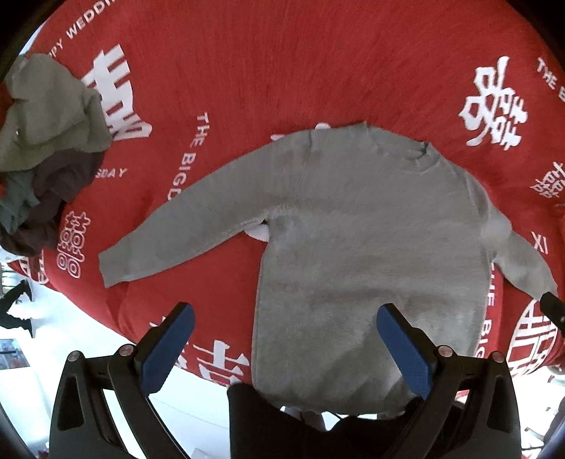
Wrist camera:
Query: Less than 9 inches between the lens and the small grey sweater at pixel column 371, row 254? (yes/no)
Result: no
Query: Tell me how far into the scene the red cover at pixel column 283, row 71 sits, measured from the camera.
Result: about 10.6 inches
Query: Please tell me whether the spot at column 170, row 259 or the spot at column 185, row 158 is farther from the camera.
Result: the spot at column 185, row 158
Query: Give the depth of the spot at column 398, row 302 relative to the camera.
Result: about 10.7 inches
